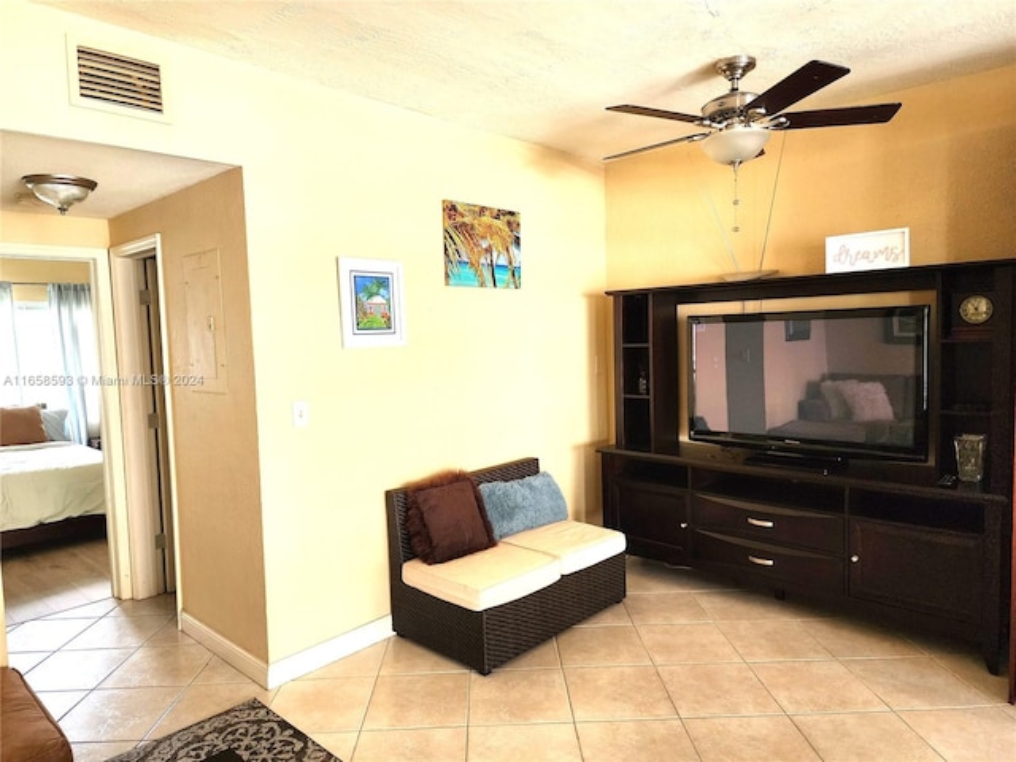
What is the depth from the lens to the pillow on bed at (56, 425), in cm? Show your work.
Edge pixels: (55, 409), (55, 441)
Actual span across the line of sight ≈ 32.5 cm
Apparent span = 441 − 409 = 32 px
Focal length ≈ 630 px
Distance = focal length × actual span ÷ apparent span = 630 × 32.5 ÷ 32 = 639.8 cm
